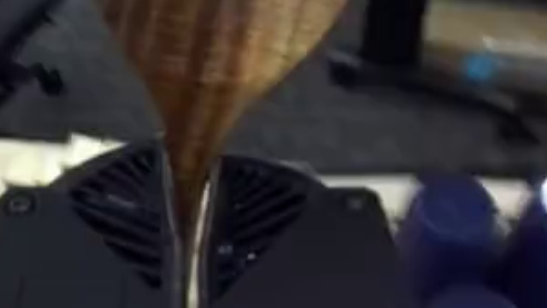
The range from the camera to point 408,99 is 1.89 m.
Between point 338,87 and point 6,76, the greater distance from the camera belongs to point 338,87.
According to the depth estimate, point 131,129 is 1.81 m from the camera.
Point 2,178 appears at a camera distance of 0.56 m.
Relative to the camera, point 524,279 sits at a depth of 0.47 m.
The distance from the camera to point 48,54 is 1.98 m.
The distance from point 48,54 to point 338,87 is 0.88 m.
